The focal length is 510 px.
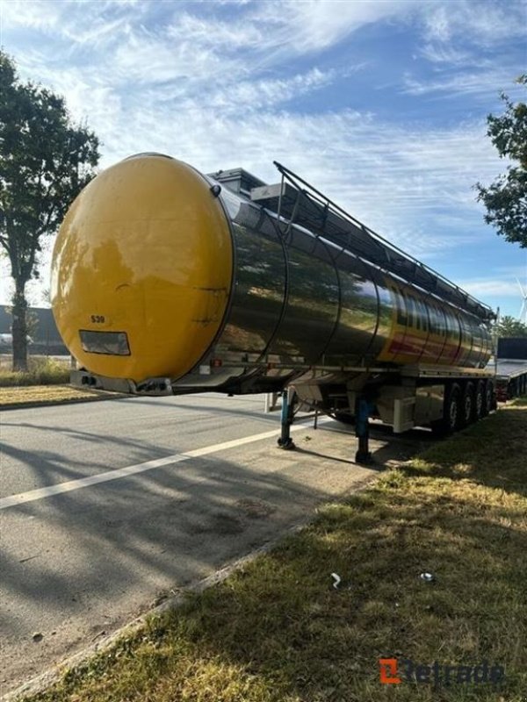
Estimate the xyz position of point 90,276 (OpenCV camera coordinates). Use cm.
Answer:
(-150, -64, 441)

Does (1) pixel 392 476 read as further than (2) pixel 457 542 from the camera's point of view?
Yes

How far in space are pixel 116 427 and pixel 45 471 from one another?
3286mm

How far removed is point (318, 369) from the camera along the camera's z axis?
20.7ft

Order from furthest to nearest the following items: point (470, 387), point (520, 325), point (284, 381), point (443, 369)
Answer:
1. point (520, 325)
2. point (470, 387)
3. point (443, 369)
4. point (284, 381)

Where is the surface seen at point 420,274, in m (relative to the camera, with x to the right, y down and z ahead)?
(3.01, -1.47, 9.77)

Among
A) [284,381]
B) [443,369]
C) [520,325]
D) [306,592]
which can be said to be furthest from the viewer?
[520,325]

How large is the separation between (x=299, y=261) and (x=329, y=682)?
387 cm

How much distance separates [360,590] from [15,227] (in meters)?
20.7

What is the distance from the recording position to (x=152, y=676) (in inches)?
102

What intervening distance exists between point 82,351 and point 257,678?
10.4ft

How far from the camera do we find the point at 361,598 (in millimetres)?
3387

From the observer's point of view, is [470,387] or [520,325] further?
[520,325]

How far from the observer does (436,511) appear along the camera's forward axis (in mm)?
5250

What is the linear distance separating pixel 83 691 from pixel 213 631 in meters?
0.78

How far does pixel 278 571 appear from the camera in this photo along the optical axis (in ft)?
12.4

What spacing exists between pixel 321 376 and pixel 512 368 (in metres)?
16.3

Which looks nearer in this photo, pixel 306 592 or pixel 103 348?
pixel 306 592

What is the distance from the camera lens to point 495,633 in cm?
295

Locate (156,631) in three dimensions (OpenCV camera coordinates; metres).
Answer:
(-0.63, 1.65, 3.00)

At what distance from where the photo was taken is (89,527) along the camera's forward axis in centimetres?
490

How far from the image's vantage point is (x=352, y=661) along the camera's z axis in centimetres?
272

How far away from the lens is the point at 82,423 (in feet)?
34.3
